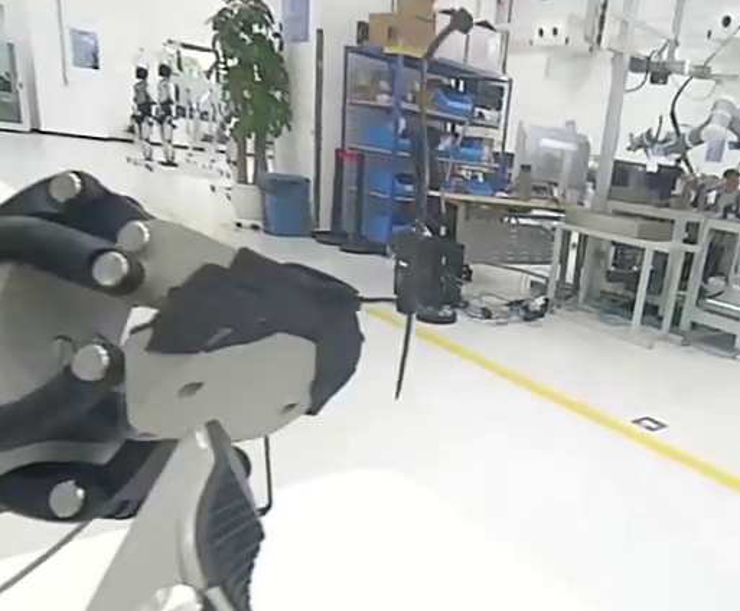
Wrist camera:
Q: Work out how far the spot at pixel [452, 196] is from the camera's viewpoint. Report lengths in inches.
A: Looks like 164.3 inches.
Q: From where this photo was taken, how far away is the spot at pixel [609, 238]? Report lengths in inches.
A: 154.3 inches.
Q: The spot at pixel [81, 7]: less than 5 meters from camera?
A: No
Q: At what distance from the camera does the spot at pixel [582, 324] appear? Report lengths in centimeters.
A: Roughly 408.1 centimeters from the viewpoint.
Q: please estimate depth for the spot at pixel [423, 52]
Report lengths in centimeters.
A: The depth is 491.3 centimeters.
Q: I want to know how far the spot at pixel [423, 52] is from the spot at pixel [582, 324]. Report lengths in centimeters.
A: I get 231.7 centimeters.
